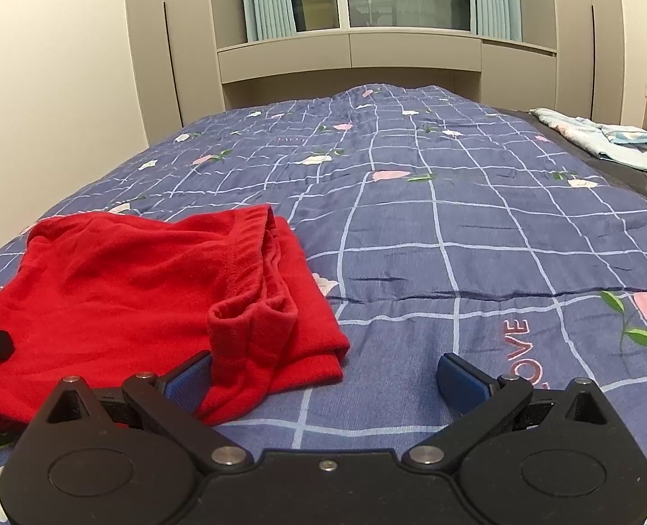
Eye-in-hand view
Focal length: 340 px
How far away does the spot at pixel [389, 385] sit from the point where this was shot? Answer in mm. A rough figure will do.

134 millimeters

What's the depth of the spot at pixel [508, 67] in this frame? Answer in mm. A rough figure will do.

1308 millimeters

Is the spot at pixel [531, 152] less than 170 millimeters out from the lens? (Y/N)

N

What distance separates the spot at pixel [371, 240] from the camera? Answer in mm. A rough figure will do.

230 millimeters

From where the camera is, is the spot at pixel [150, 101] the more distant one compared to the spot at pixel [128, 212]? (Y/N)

Y

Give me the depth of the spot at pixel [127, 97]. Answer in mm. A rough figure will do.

1486 millimeters

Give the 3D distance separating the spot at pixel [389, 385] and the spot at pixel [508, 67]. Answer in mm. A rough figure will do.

1815 millimeters

